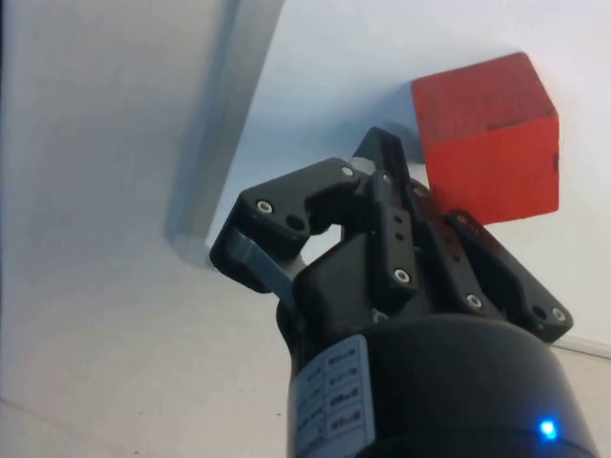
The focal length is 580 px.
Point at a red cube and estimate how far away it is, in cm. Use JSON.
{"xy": [486, 134], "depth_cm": 21.8}
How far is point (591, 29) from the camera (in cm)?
24.7
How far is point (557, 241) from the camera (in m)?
0.336
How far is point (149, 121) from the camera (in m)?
0.287
